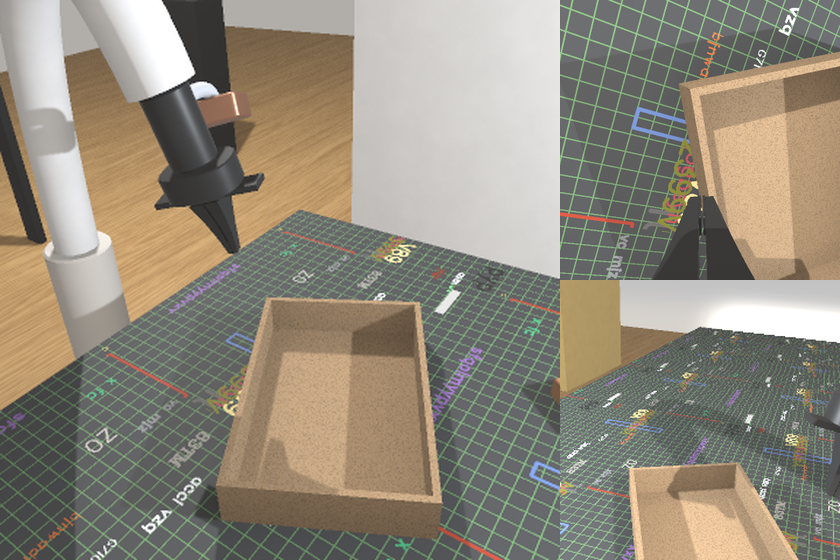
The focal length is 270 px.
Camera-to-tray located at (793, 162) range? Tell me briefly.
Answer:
I'd estimate 0.266 meters.
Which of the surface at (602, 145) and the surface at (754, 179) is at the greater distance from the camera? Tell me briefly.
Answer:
The surface at (754, 179) lies farther out.
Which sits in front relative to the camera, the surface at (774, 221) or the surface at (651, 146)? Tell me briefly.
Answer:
The surface at (651, 146).
